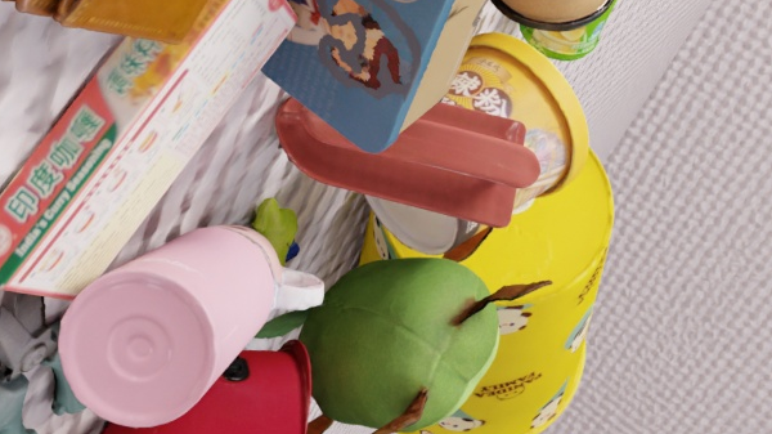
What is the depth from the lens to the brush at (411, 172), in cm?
65.0
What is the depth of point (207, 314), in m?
0.534
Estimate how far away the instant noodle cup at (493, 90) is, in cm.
76.5
